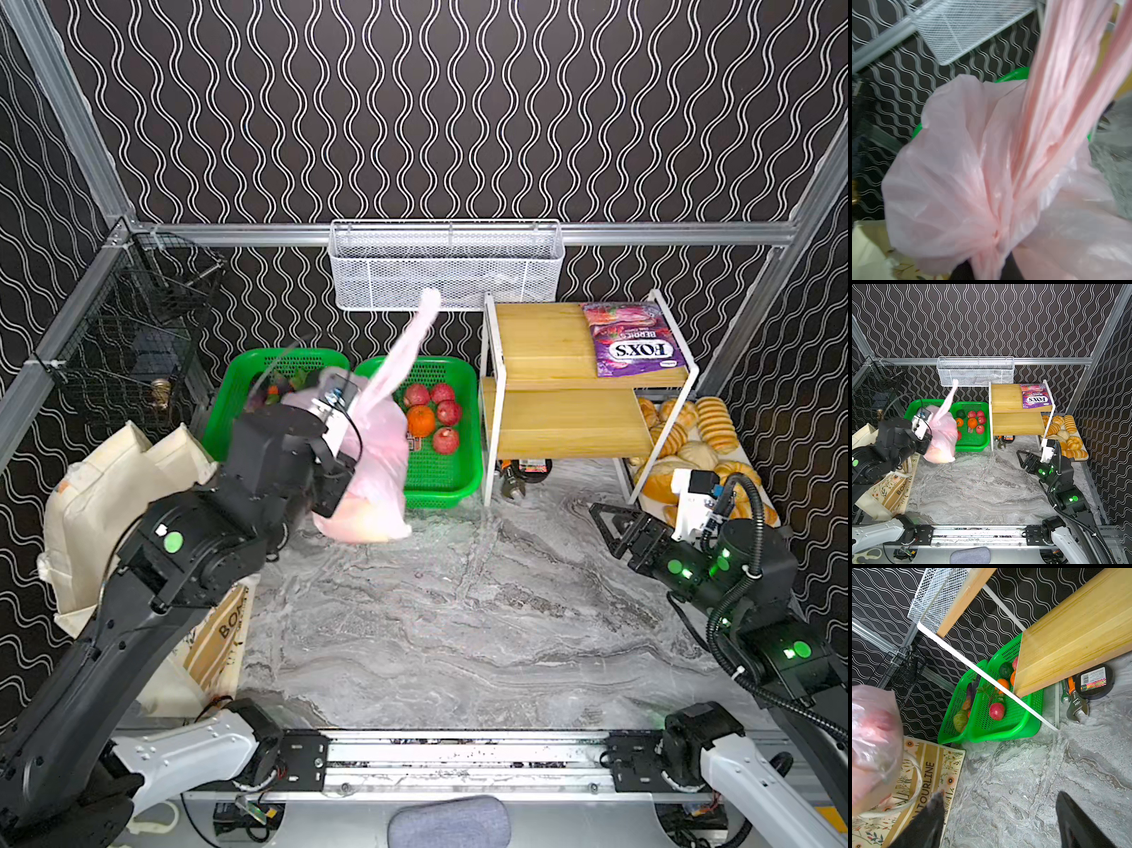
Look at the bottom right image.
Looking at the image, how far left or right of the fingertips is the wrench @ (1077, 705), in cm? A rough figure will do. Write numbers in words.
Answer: Right: nineteen centimetres.
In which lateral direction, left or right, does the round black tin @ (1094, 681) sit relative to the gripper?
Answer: Right.
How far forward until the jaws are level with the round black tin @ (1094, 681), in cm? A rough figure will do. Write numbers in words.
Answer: Twenty-nine centimetres.
